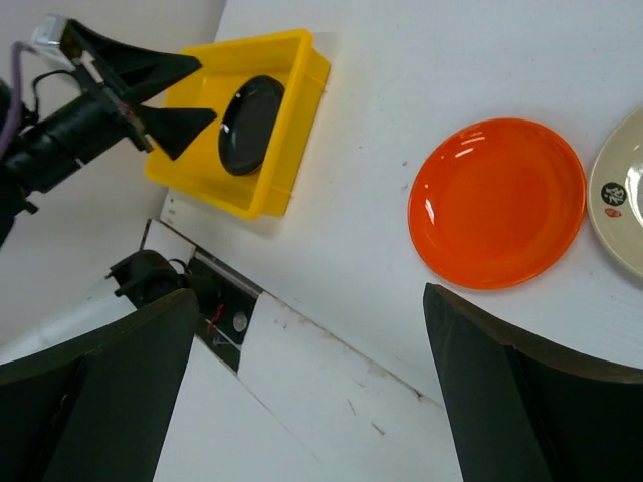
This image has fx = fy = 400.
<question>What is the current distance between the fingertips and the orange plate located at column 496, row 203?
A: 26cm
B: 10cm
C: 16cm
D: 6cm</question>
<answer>A</answer>
